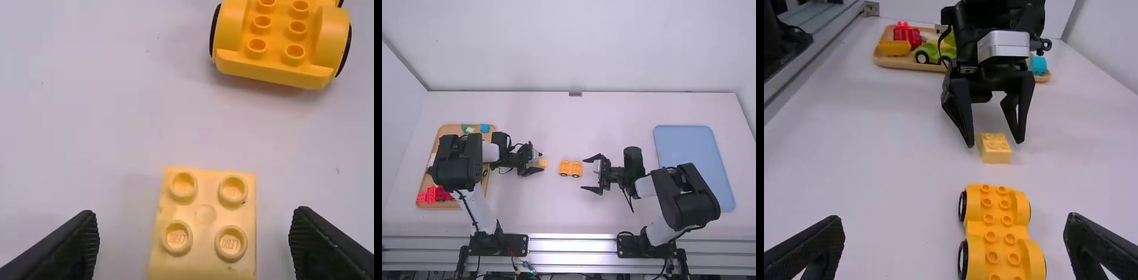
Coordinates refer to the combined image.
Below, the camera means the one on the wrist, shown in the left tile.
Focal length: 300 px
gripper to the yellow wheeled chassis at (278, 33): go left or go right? right
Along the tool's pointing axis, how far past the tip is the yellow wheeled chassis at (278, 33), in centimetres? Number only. 7.0
